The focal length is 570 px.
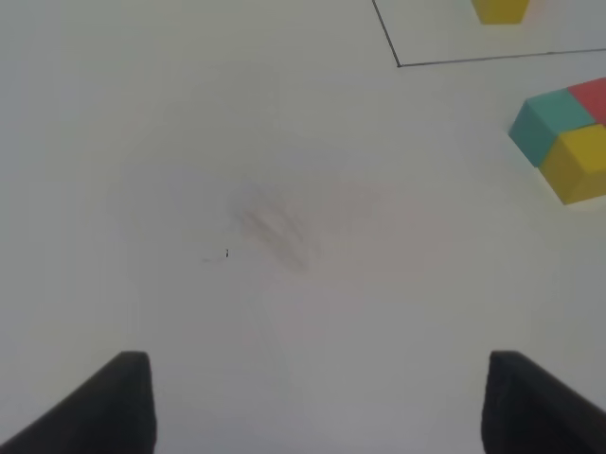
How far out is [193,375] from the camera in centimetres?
35.6

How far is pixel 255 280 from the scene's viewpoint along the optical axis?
1.299 feet

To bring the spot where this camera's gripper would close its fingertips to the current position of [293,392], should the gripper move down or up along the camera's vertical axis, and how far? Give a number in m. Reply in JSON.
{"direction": "down", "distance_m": 0.070}

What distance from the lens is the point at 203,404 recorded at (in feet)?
1.14

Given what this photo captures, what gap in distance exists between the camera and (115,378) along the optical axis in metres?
0.10

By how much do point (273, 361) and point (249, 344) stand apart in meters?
0.02

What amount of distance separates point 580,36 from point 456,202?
0.27 metres

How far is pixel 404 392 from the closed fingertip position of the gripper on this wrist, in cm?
25.1

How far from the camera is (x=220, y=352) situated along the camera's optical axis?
14.38 inches

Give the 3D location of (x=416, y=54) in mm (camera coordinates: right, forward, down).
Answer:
(102, 546, -167)

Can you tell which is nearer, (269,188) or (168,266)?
(168,266)

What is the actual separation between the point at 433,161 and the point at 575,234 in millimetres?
120

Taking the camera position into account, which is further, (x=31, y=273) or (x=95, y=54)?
(x=95, y=54)

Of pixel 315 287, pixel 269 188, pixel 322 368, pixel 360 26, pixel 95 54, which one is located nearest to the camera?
pixel 322 368

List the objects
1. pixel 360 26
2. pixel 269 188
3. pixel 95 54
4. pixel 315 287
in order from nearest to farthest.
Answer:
pixel 315 287
pixel 269 188
pixel 95 54
pixel 360 26

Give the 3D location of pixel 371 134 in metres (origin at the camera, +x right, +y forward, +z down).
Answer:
(0.053, 0.483, -0.081)

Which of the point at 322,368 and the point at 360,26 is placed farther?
the point at 360,26

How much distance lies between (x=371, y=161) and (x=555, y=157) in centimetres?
14.1

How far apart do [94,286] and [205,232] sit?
83mm

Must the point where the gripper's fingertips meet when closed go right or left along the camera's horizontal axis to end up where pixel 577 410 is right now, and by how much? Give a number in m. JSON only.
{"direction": "right", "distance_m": 0.039}

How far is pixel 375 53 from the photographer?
543mm

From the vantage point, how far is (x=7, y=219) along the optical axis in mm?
410

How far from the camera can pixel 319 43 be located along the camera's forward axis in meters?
0.54

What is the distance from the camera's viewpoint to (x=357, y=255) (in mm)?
413

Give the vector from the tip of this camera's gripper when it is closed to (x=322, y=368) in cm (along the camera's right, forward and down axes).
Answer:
(0.6, 24.0, 5.7)

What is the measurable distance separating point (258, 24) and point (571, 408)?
1.712ft

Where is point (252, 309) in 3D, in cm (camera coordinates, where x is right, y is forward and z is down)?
(-3.7, 38.3, 5.3)
